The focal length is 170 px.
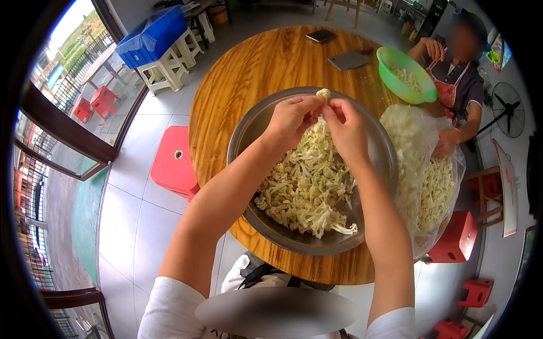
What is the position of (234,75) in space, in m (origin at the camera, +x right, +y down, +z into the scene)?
(-0.146, -0.345, 0.517)

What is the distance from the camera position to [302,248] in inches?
10.83

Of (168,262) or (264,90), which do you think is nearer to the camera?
(168,262)

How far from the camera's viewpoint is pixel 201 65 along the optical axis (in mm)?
1537

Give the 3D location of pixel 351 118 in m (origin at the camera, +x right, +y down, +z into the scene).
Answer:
(0.119, -0.088, 0.247)

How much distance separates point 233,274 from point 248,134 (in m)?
0.413

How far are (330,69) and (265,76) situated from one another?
0.242 m

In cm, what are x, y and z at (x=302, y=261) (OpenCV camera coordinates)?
(6.1, 20.1, 36.3)

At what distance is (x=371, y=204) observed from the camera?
0.247m

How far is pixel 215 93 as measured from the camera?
19.47 inches

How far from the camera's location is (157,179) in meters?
1.107

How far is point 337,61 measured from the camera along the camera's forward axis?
54.4cm

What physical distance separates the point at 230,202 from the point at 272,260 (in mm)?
199

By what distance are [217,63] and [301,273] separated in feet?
2.432

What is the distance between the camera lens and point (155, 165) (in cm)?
116.0

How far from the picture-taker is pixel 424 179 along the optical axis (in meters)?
0.368

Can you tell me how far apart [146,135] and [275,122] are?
1.543m

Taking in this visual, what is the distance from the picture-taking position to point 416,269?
0.938m

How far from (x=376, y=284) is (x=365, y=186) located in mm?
184
